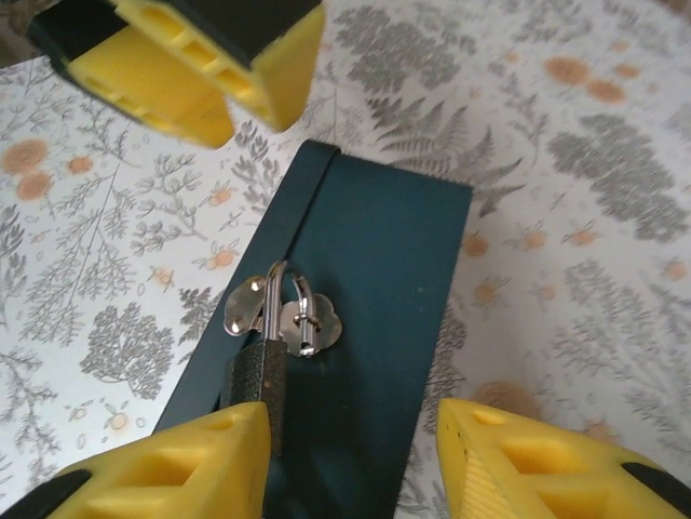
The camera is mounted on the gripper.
Comparing how far the spot at pixel (46,302) and the padlock located at (260,376) are from the camera, the farther is the spot at pixel (46,302).
Comparing how far the spot at pixel (104,449) and the spot at pixel (648,244) are from the camera, the farther is the spot at pixel (648,244).
Comparing how far the spot at pixel (414,62) and the spot at pixel (352,309) are from the camera, the farther is the spot at pixel (414,62).
Comparing how far the spot at pixel (147,358) and the spot at pixel (274,87) are from the camera, the farther is the spot at pixel (147,358).
From the spot at pixel (274,87) to the padlock located at (260,376) it is 9 cm.
